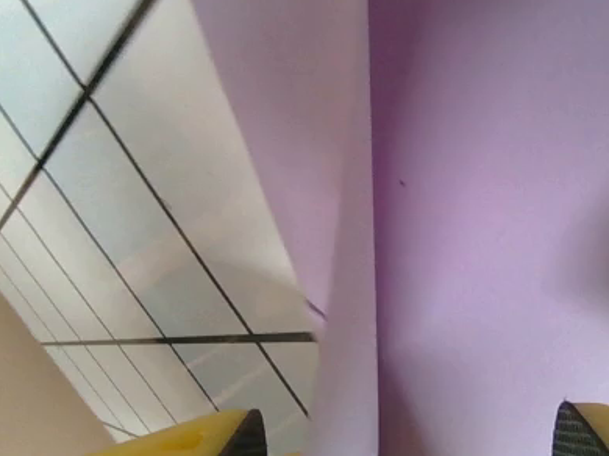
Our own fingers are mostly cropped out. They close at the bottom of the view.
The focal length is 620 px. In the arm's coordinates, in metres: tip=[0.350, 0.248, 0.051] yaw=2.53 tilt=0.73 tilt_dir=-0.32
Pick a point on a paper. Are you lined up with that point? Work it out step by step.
Paper: pixel (512, 233)
Going straight down, the gripper lands at: (537, 297)
Gap right in the picture: about -0.006 m
Gap up in the picture: about 0.013 m
Picture right, in the arm's axes = (cos(yaw), sin(yaw)) = (cos(2.53), sin(2.53)) = (-0.819, 0.574)
Picture up, in the arm's axes = (-sin(yaw), cos(yaw)) = (-0.574, -0.819)
Move = gap right * picture right + gap up * picture up = -0.006 * (-0.819, 0.574) + 0.013 * (-0.574, -0.819) = (-0.003, -0.014) m
New position = tip + move = (0.350, 0.248) + (-0.003, -0.014) = (0.347, 0.234) m
Distance to move = sqrt((-0.003)^2 + (-0.014)^2) = 0.014 m
Lined up (within 0.02 m)? 0.014 < 0.02, so yes
